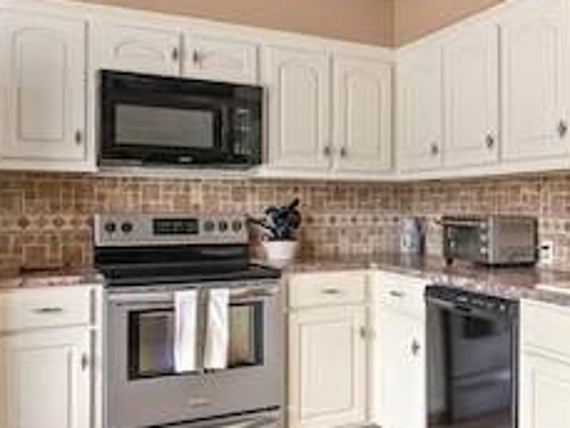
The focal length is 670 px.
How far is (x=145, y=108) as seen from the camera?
3.43 metres

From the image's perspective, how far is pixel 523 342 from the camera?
2.37m

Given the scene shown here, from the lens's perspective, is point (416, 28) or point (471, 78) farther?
point (416, 28)

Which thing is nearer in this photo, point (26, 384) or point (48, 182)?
point (26, 384)

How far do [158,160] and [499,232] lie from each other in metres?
1.68

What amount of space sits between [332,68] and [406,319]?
1.49 meters

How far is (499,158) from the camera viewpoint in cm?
295

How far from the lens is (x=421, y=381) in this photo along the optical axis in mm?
3078

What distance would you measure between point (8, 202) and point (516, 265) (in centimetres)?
246

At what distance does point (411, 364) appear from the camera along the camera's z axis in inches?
125

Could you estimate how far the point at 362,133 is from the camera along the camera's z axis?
152 inches

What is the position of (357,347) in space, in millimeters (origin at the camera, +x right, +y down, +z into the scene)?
(408, 689, 3528)

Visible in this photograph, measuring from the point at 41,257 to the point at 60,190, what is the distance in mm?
339

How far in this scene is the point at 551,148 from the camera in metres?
2.61

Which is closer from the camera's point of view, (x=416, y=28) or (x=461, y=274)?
(x=461, y=274)

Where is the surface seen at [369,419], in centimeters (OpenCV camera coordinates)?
(48, 108, 357)

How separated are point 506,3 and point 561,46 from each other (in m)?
0.43

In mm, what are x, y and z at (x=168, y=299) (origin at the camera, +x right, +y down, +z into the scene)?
(-475, 372, 3167)

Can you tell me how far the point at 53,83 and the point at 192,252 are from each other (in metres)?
1.06

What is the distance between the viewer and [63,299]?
10.1 ft

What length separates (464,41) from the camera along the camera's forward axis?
3.20m
